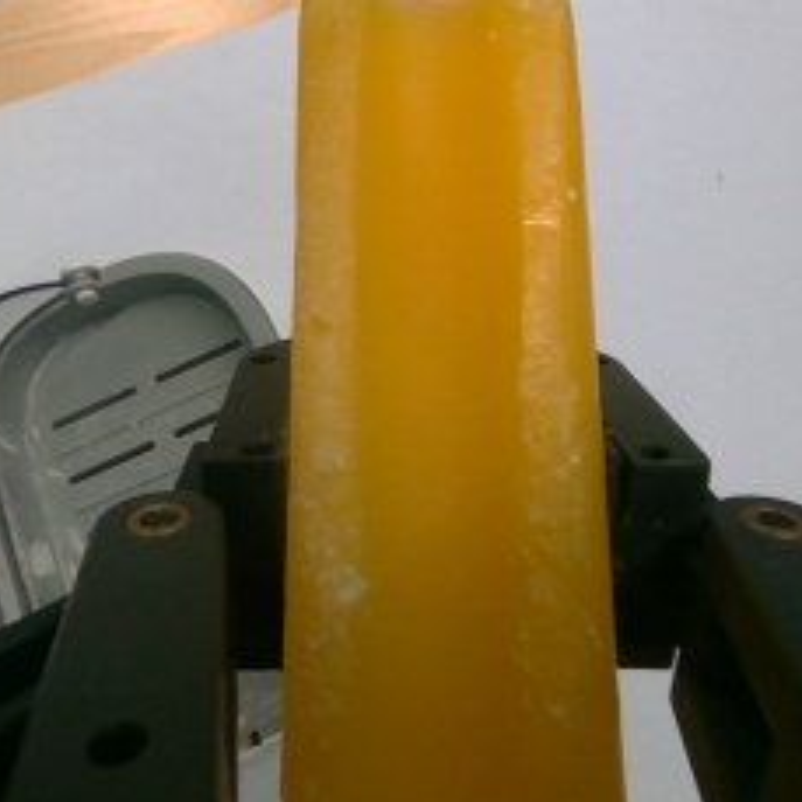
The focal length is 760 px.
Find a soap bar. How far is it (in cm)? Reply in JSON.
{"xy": [453, 740], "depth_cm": 7.0}
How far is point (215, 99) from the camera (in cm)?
27.3
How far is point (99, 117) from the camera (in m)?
0.266
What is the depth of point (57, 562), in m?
0.199
